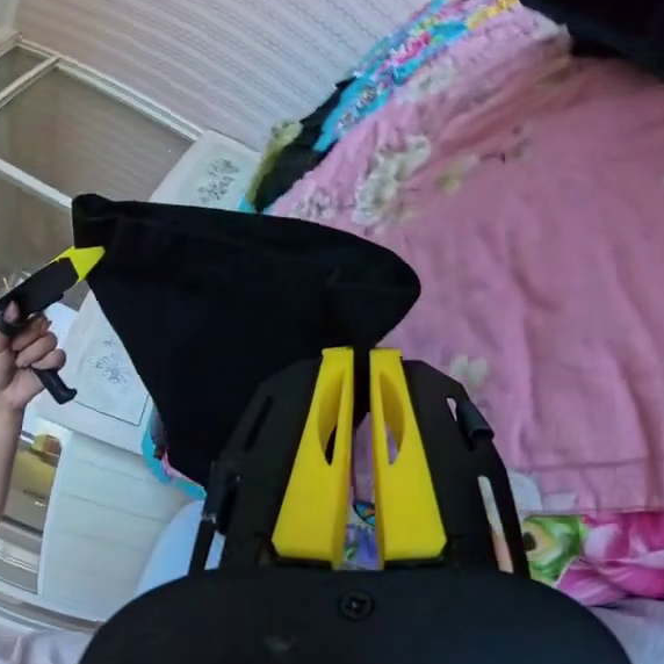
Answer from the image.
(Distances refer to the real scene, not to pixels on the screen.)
d(the point at 493,143, the point at 88,408): 78.9 in
measured depth of the point at 633,460: 6.0 in
farther object (the point at 449,100 | the point at 88,408): The point at 88,408
estimated depth of the point at 384,178: 25.2 in
foreground pick, the point at 572,524 vs the point at 493,143: The point at 572,524
depth reading for the point at 283,157: 62.6 in
